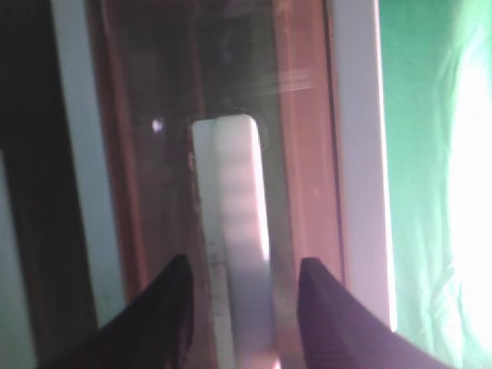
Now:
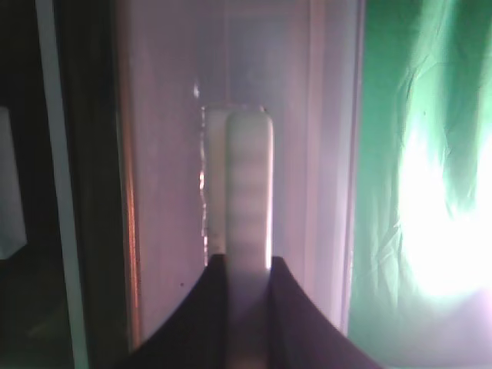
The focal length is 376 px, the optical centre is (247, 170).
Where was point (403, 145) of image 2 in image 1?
[452, 155]
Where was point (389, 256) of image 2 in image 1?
[446, 307]
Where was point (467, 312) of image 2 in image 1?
out of view
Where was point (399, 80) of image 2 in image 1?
[439, 65]
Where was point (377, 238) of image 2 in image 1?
[427, 284]
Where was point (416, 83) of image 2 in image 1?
[463, 67]
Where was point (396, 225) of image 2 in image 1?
[451, 266]
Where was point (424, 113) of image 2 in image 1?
[478, 108]
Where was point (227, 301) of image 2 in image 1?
on the gripper
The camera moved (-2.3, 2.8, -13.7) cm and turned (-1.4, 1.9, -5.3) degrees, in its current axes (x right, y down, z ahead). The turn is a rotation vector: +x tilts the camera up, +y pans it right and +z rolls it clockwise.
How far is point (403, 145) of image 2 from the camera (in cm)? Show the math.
Match in image 1: (452, 155)
Lens distortion: small
Corrected for the turn = (452, 155) rotated by (1.4, -1.9, 5.3) degrees = (437, 164)
Disparity in x = 437 − 403 = 34 px
Pixels from centre = 437 − 247 = 190 px
Depth = (focal length × move right − pixels from centre × move ahead) / disparity = (376 × (-2.3) − 190 × (-13.7)) / 34 = (-864.8 − (-2603)) / 34 = 1738.2 / 34 = 51.1 cm
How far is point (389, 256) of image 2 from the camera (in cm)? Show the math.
Match in image 1: (446, 307)
Lens distortion: small
Corrected for the turn = (446, 307) rotated by (1.4, -1.9, 5.3) degrees = (416, 311)
Disparity in y = 311 − 256 = 55 px
Pixels from centre = 311 − 170 = 141 px
Depth = (focal length × move down − pixels from centre × move ahead) / disparity = (376 × 2.8 − 141 × (-13.7)) / 55 = (1052.8 − (-1931.7)) / 55 = 2984.5 / 55 = 54.3 cm
